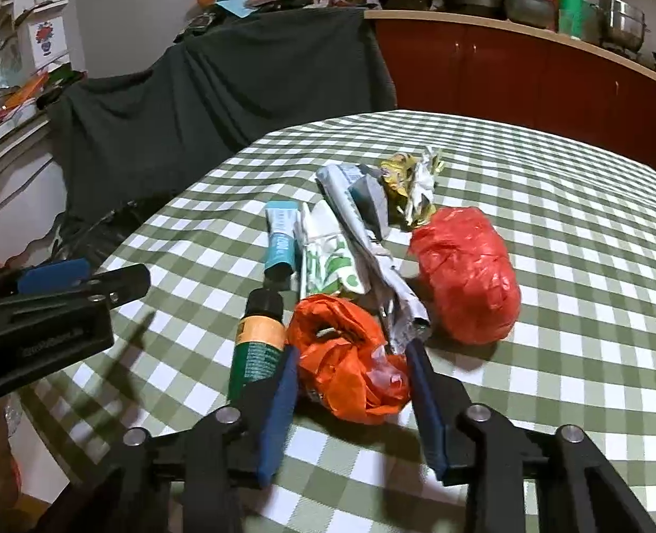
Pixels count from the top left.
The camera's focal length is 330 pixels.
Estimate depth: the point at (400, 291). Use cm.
15

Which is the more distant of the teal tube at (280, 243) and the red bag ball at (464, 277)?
teal tube

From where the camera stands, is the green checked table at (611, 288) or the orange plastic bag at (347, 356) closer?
orange plastic bag

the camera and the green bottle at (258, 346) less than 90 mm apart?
No.

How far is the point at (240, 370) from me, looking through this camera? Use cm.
13

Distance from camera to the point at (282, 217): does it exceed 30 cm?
No.

